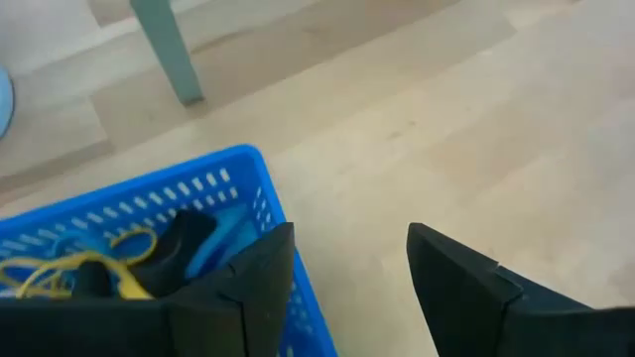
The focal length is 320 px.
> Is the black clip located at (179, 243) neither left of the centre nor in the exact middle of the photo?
no
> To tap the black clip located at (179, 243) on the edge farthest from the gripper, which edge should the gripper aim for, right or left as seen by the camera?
left
